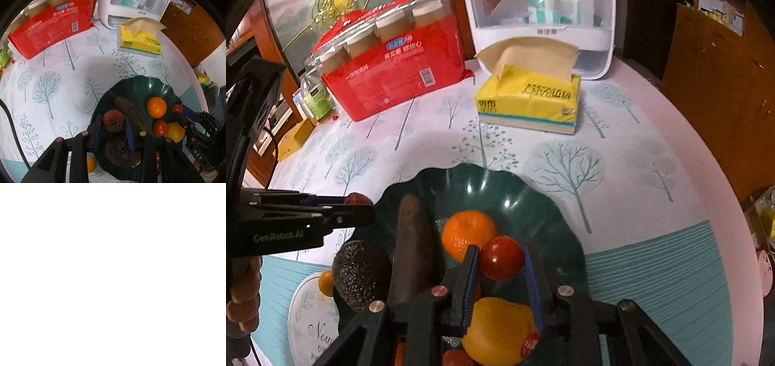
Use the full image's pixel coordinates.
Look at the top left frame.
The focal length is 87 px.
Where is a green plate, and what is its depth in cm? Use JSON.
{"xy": [158, 86], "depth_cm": 18.8}
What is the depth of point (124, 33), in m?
0.193
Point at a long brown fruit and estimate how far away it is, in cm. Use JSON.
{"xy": [132, 114], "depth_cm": 14.3}
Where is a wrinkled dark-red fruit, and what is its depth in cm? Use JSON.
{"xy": [113, 122], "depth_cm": 10.7}
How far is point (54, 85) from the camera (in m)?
0.172
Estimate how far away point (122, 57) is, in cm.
22.4
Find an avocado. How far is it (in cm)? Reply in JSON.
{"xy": [121, 153], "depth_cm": 10.2}
